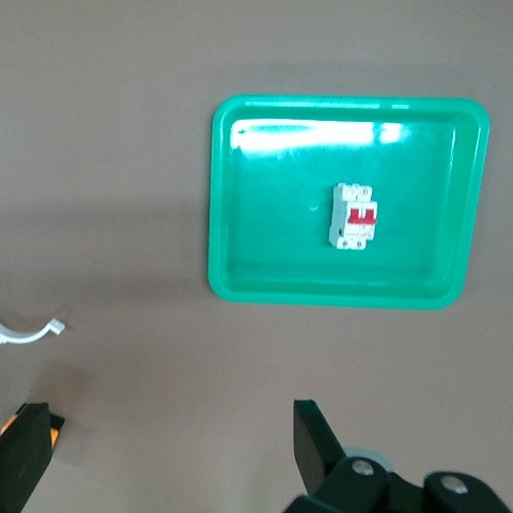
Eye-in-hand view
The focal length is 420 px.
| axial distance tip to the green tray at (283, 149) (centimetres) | 39.1 |
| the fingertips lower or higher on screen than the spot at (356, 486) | higher |
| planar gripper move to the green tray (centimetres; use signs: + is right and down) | 12.4, -15.7 |
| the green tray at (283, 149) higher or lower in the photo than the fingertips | higher |
